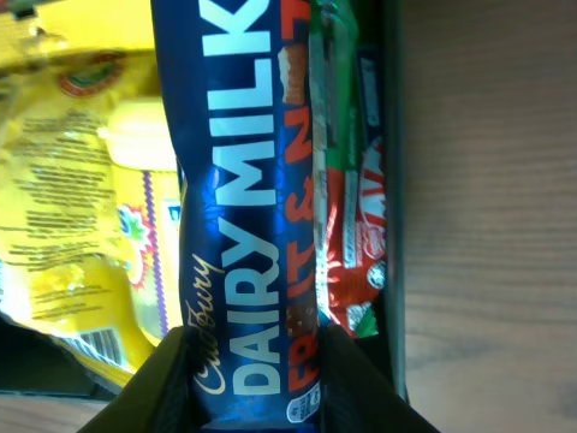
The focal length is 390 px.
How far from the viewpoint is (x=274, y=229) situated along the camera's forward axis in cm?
6.6

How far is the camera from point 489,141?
177 mm

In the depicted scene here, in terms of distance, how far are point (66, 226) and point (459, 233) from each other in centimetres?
17.0

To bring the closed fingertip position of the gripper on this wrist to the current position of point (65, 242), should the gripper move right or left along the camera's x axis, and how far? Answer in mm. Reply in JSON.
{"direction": "left", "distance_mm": 73}

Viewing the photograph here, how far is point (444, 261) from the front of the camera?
0.195 metres

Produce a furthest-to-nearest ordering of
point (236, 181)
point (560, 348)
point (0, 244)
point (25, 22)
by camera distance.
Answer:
point (560, 348), point (25, 22), point (0, 244), point (236, 181)

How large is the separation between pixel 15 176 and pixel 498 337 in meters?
0.227

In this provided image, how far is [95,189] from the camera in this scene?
0.459 ft

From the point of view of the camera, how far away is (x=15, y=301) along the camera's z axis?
138 mm

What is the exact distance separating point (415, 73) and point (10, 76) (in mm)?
174

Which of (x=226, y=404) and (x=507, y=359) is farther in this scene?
(x=507, y=359)

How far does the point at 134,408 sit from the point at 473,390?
0.674ft

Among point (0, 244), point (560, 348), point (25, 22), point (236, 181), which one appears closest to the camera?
point (236, 181)

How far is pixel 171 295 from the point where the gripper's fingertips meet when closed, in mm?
43

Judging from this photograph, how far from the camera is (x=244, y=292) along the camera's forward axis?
0.068m

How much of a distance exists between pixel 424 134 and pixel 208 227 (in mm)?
140

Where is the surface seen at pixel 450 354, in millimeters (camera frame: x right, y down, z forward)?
(83, 71, 209)

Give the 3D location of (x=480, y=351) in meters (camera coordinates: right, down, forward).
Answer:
(0.096, 0.069, 0.207)

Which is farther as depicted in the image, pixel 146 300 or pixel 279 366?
pixel 146 300

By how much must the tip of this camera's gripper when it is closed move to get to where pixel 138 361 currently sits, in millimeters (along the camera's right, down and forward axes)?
(-49, 22, 52)

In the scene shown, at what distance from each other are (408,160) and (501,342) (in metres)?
0.104

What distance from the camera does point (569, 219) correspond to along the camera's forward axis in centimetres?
18.3

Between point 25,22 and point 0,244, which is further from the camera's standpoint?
point 25,22

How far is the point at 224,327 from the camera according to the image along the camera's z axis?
0.071 meters

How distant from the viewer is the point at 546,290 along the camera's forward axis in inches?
7.62

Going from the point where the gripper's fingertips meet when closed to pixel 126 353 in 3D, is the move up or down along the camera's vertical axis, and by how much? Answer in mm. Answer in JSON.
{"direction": "down", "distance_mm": 19}

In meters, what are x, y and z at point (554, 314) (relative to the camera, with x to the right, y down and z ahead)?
(0.125, 0.046, 0.197)
